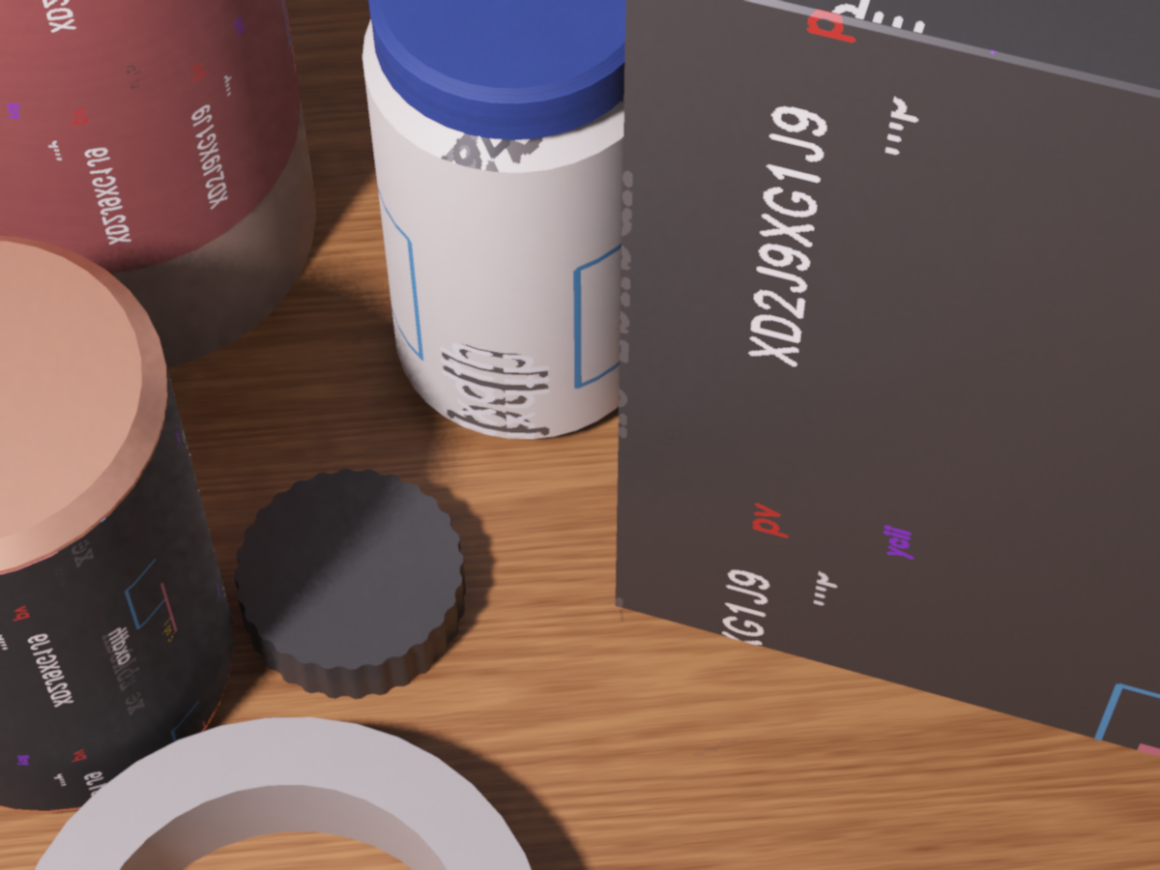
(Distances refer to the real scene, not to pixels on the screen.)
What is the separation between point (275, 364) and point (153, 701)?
0.358ft

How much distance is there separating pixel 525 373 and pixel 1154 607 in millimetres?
145

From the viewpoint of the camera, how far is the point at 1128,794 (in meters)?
0.54

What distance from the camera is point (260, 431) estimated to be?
0.59m

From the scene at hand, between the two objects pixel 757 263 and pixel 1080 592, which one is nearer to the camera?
pixel 757 263

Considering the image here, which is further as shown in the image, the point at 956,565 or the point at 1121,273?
the point at 956,565

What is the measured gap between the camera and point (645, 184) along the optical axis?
16.93 inches

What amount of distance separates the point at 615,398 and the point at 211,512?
0.309ft

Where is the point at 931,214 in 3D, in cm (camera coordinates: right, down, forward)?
(5.7, -3.6, 41.3)

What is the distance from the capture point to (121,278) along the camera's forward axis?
0.56 metres

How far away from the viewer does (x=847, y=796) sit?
53.9 centimetres

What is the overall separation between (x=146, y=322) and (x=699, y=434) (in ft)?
0.35

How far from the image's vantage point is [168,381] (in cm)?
47.0

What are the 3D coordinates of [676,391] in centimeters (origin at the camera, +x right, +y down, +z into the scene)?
(1.8, -0.8, 48.1)

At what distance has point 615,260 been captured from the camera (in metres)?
0.53

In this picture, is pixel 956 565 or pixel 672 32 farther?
pixel 956 565

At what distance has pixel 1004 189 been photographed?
40.2 centimetres
